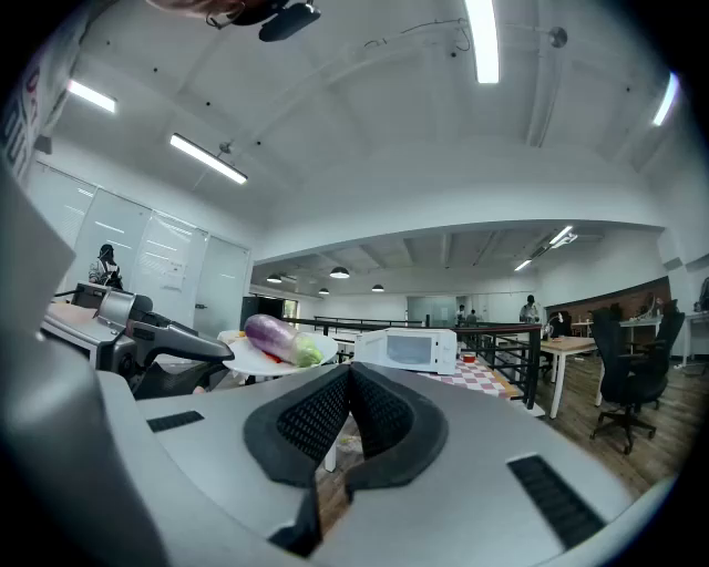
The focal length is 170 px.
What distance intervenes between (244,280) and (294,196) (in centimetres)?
205.7

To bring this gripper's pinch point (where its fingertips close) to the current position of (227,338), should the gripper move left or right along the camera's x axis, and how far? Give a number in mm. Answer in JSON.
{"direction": "left", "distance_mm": 1362}

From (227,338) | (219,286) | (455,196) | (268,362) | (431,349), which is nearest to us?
(268,362)

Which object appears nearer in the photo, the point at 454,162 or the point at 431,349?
the point at 431,349

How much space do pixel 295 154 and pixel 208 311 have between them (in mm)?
3202

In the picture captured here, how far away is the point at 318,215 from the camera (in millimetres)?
2777

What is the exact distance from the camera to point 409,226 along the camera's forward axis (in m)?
2.02

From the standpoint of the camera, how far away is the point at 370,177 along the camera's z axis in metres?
2.48

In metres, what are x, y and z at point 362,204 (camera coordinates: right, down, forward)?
(0.116, -1.152, 2.419)

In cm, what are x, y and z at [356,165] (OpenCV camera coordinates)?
(1.7, -206.4, 267.7)

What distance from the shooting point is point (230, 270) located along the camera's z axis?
2.85 metres

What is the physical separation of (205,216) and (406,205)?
3.47 metres

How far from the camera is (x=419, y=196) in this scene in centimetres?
205.8

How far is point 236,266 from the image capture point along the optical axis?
2.95 meters

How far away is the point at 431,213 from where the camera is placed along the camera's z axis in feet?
6.36

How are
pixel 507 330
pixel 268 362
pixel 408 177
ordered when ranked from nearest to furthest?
pixel 268 362 < pixel 507 330 < pixel 408 177

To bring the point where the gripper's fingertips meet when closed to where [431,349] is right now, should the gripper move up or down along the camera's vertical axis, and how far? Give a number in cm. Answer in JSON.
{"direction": "down", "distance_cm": 37.3}

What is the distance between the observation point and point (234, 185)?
264.9cm

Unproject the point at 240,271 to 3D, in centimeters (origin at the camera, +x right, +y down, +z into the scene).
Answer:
(-233.3, -15.9, 302.5)

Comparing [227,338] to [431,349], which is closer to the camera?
[431,349]

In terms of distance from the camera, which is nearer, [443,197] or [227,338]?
[227,338]

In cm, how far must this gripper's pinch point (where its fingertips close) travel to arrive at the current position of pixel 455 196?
244.0

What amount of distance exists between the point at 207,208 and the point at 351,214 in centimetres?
273.4

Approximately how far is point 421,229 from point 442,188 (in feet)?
2.26

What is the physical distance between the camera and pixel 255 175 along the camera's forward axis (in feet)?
8.63

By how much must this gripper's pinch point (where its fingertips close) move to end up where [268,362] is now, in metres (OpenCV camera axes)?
(-0.096, 0.046, 0.068)

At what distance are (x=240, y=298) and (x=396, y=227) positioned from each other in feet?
10.45
